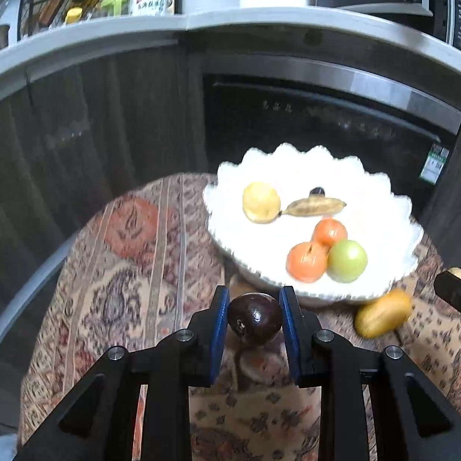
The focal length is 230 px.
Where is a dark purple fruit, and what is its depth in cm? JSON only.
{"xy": [253, 315], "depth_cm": 10.9}
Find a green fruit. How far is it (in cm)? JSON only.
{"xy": [347, 257], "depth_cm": 23.7}
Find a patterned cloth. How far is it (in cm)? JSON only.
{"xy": [143, 266], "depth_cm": 27.3}
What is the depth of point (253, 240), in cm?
30.1
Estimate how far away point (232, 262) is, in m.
0.29
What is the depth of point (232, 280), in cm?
27.0
